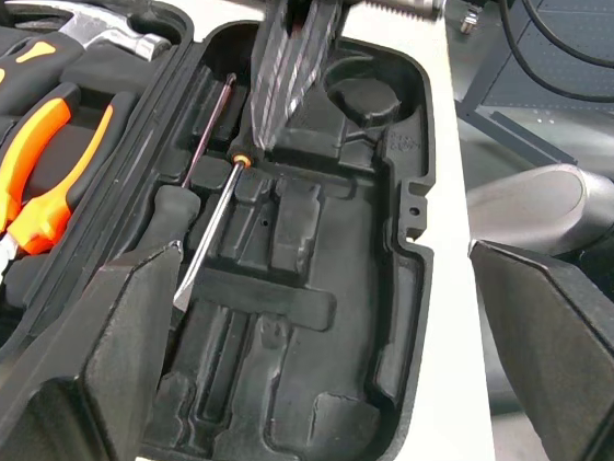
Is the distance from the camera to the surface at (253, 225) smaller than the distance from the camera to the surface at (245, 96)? yes
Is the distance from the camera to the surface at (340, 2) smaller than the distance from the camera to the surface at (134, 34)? yes
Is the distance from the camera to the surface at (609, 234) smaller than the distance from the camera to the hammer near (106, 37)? no
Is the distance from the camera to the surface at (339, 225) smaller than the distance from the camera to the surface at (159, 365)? no
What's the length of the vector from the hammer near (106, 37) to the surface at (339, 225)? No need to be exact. about 18cm
